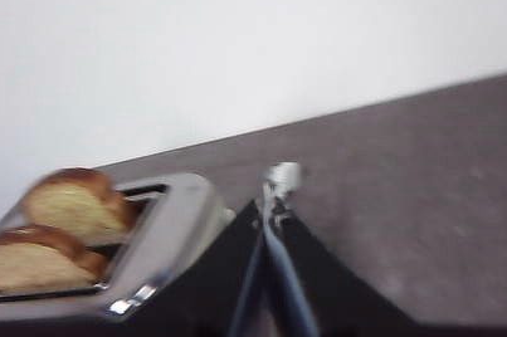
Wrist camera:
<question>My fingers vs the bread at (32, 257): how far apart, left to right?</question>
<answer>Left: 17.6 cm</answer>
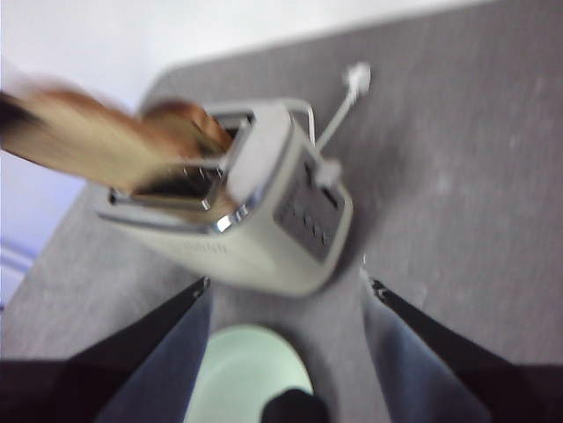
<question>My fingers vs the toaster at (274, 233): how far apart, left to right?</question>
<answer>Left: 1.2 cm</answer>
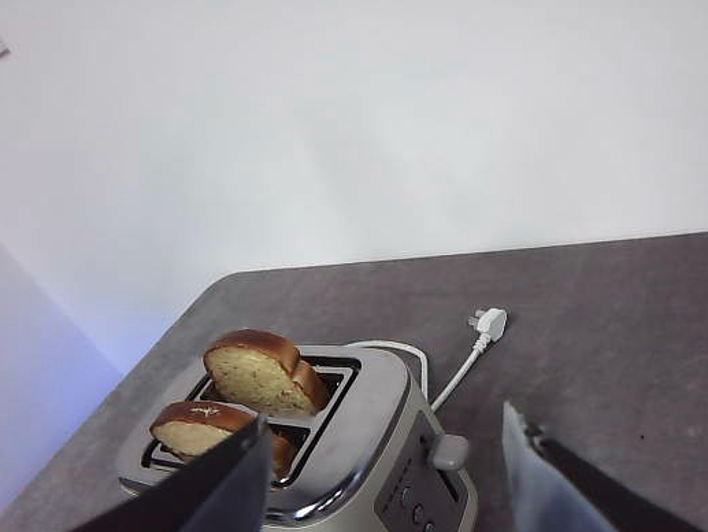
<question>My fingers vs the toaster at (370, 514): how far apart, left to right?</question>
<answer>Left: 1.3 cm</answer>
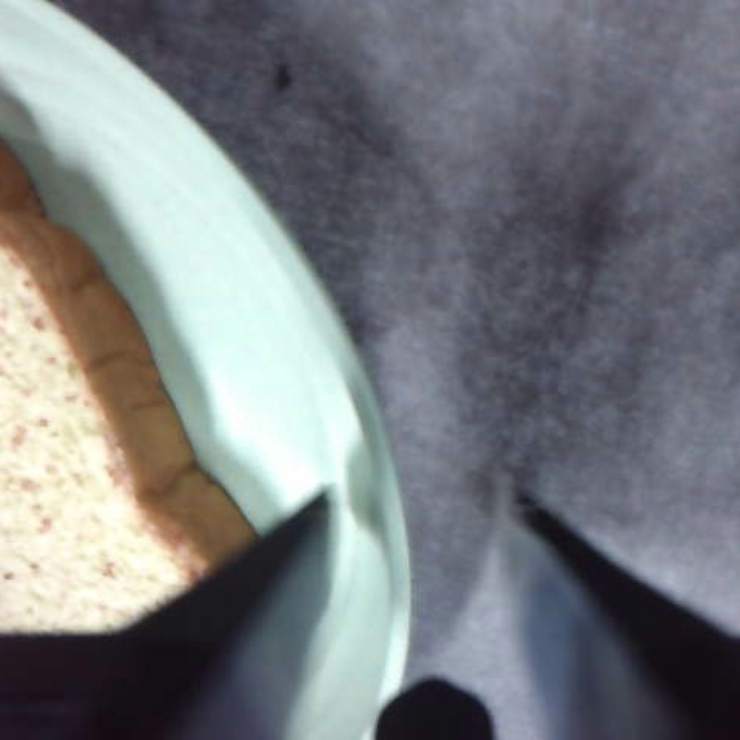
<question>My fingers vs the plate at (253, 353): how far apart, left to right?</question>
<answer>Left: 3.3 cm</answer>
